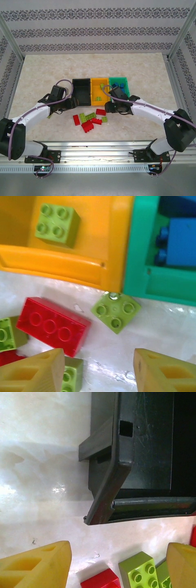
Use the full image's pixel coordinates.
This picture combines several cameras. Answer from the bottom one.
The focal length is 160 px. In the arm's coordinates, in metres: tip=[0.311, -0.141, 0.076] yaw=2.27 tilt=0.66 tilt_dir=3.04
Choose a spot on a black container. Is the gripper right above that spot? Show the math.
Black container: at (153, 453)
Spot straight below the gripper: (85, 527)
Error right in the image ≈ 0.074 m
Error up in the image ≈ 0.075 m
Image right, in the arm's axes = (cos(yaw), sin(yaw)) = (cos(2.27), sin(2.27)) = (-0.644, 0.765)
Image up, in the arm's axes = (-sin(yaw), cos(yaw)) = (-0.765, -0.644)
Move = error right * image right + error up * image up = 0.074 * (-0.644, 0.765) + 0.075 * (-0.765, -0.644) = (-0.105, 0.008) m
Goal = tip + move = (0.311, -0.141) + (-0.105, 0.008) = (0.206, -0.133) m
Length of the move = sqrt((-0.105)^2 + 0.008^2) = 0.105 m
Lined up (within 0.02 m)? 0.105 >= 0.02, so no
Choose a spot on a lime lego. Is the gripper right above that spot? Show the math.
Lime lego: at (139, 570)
Spot straight below the gripper: (85, 527)
Error right in the image ≈ 0.047 m
Error up in the image ≈ -0.042 m
Image right, in the arm's axes = (cos(yaw), sin(yaw)) = (cos(2.27), sin(2.27)) = (-0.644, 0.765)
Image up, in the arm's axes = (-sin(yaw), cos(yaw)) = (-0.765, -0.644)
Move = error right * image right + error up * image up = 0.047 * (-0.644, 0.765) + (-0.042) * (-0.765, -0.644) = (0.002, 0.063) m
Goal = tip + move = (0.311, -0.141) + (0.002, 0.063) = (0.313, -0.078) m
Length of the move = sqrt(0.002^2 + 0.063^2) = 0.063 m
Lined up (within 0.02 m)? 0.063 >= 0.02, so no
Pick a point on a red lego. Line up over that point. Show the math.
Red lego: at (102, 580)
Spot straight below the gripper: (85, 527)
Error right in the image ≈ 0.012 m
Error up in the image ≈ -0.048 m
Image right, in the arm's axes = (cos(yaw), sin(yaw)) = (cos(2.27), sin(2.27)) = (-0.644, 0.765)
Image up, in the arm's axes = (-sin(yaw), cos(yaw)) = (-0.765, -0.644)
Move = error right * image right + error up * image up = 0.012 * (-0.644, 0.765) + (-0.048) * (-0.765, -0.644) = (0.029, 0.040) m
Goal = tip + move = (0.311, -0.141) + (0.029, 0.040) = (0.340, -0.101) m
Length of the move = sqrt(0.029^2 + 0.040^2) = 0.049 m
Lined up before the move (within 0.02 m)? 0.049 >= 0.02, so no
